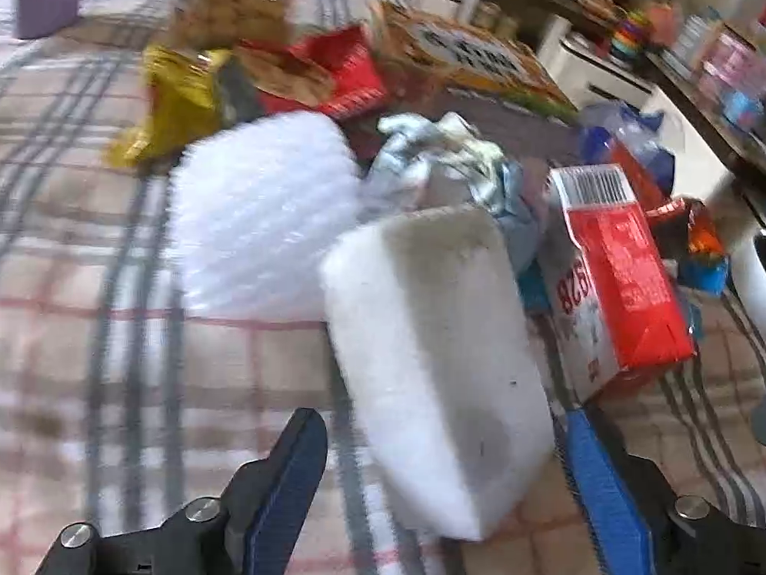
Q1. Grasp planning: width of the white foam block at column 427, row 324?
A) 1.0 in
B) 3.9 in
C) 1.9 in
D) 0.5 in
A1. C

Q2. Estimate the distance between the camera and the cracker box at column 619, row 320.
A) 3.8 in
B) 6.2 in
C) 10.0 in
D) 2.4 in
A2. B

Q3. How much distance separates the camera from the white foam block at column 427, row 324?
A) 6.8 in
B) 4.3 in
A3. B

